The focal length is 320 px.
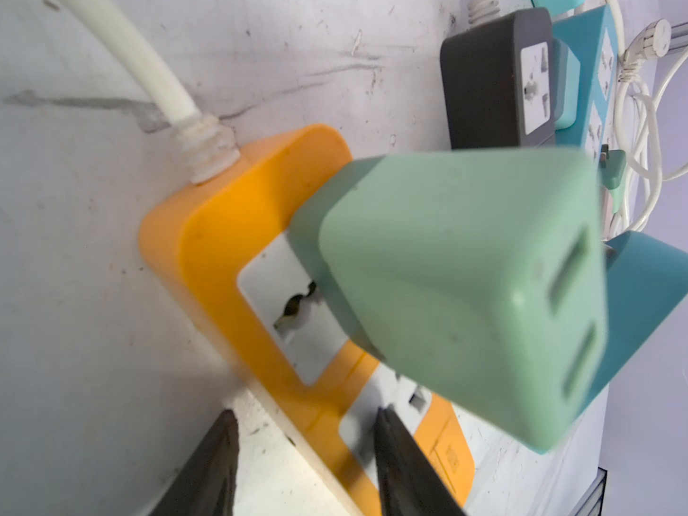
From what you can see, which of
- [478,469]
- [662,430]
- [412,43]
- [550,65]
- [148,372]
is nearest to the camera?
[148,372]

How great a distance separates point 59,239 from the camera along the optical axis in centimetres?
6.4

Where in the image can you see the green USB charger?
(453, 292)

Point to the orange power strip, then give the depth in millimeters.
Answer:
(217, 242), 58 millimeters

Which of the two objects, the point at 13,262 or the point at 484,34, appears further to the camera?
the point at 484,34

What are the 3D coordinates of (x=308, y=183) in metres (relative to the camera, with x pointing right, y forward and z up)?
(-0.008, 0.071, 0.016)

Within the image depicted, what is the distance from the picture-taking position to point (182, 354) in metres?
0.085

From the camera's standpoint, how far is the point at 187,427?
89mm

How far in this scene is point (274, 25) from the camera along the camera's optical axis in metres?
0.094

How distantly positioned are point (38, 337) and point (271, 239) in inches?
2.15

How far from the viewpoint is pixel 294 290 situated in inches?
2.81

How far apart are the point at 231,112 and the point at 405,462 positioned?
3.73 inches

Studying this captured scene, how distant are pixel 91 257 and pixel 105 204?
12 mm

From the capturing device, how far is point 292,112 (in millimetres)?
101

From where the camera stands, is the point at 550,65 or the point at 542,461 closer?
the point at 550,65

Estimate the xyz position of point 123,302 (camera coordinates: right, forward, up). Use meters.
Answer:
(-0.054, 0.074, -0.010)

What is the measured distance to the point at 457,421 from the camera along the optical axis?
5.21 inches

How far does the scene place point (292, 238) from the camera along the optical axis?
0.223 ft

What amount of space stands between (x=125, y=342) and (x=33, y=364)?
1.8 cm
